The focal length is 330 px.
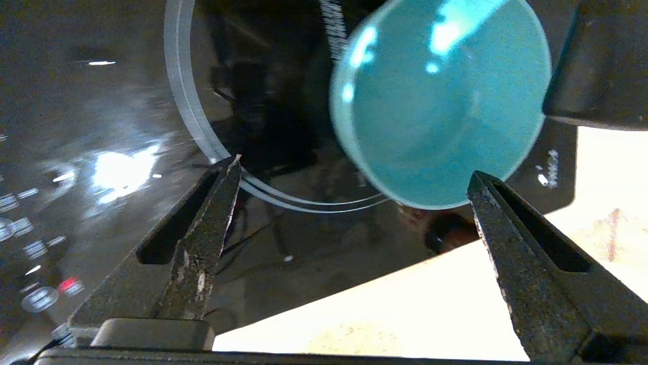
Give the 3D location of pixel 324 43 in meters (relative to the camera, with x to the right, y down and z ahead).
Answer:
(-0.001, -0.084, 0.192)

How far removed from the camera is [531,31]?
175 millimetres

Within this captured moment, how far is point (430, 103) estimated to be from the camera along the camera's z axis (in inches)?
8.44

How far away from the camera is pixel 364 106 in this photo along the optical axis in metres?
0.20

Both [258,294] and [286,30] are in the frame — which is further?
[258,294]

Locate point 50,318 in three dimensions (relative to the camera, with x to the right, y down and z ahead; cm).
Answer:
(-16.9, 8.0, 20.0)

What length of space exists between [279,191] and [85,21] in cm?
13.3

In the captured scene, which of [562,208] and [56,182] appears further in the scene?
[562,208]

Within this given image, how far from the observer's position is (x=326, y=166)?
215 mm

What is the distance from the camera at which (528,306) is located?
8.4 centimetres

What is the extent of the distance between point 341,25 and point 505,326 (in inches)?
11.60

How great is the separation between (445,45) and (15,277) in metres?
0.29

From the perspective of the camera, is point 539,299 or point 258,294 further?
point 258,294

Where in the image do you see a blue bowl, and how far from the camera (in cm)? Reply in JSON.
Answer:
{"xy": [440, 101], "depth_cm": 21.5}

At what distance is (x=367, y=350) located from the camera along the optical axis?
275mm

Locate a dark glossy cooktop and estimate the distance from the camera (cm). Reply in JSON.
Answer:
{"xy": [101, 126], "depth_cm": 17.7}

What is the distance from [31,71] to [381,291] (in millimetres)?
256

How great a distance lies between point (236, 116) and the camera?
192 mm

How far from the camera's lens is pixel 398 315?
270 mm
